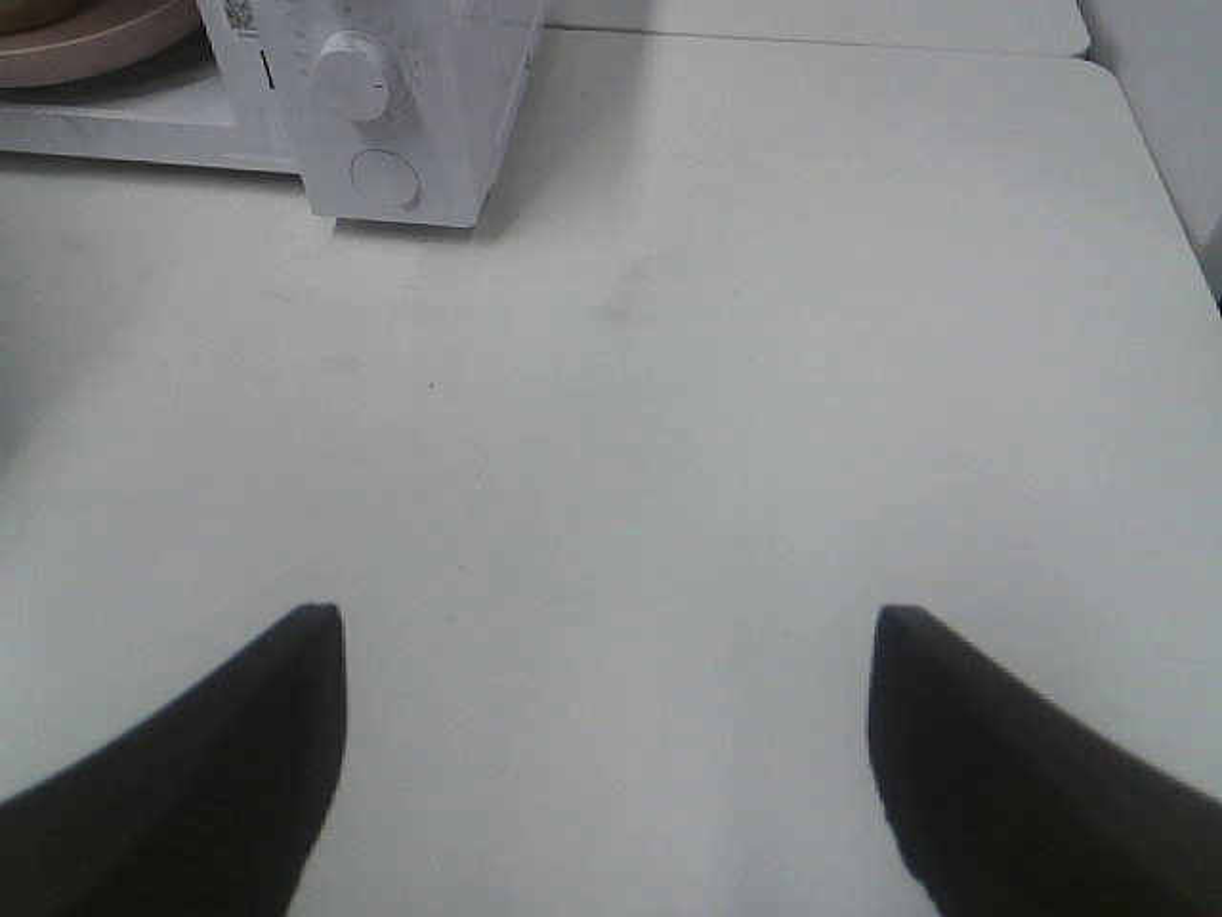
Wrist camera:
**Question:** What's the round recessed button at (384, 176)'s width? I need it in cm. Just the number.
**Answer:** 3.5

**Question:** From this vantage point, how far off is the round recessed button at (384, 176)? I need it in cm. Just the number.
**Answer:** 49.9

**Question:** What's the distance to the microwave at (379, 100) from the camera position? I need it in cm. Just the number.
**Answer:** 44.5

